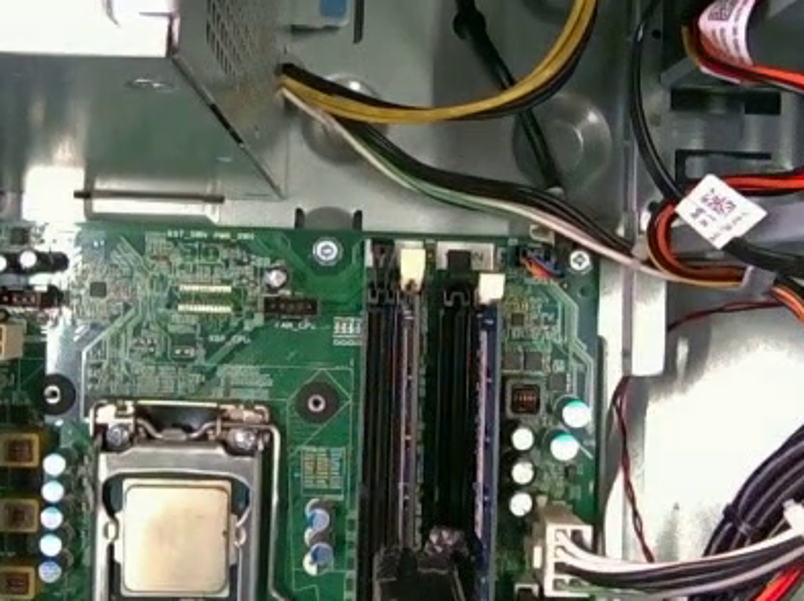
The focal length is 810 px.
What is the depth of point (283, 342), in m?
0.233
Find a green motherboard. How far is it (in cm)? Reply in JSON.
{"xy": [11, 364], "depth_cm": 23.1}
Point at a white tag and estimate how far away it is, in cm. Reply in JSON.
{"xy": [717, 211], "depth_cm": 16.2}
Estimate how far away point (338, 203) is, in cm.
24.4
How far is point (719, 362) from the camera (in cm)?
25.0
